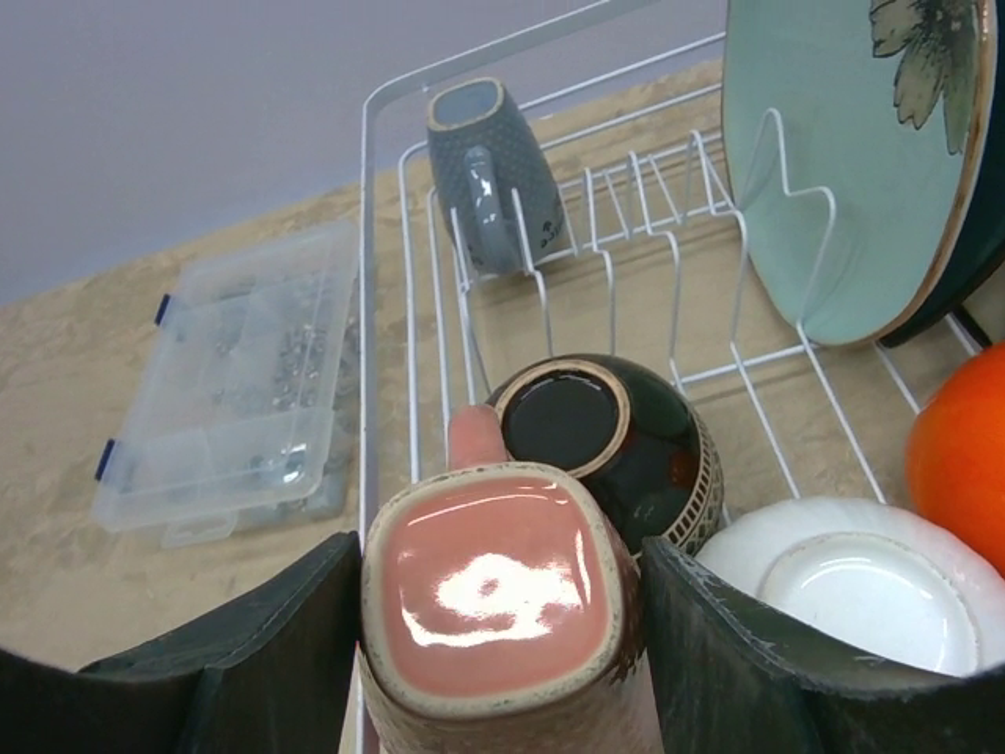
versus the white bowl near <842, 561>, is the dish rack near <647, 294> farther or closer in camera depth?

farther

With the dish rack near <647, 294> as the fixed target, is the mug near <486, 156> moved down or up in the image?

down

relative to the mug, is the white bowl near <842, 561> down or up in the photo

down

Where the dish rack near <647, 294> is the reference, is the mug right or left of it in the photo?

left

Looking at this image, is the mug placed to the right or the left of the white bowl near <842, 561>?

left

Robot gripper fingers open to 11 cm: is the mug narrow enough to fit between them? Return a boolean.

true

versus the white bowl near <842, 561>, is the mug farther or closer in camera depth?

farther

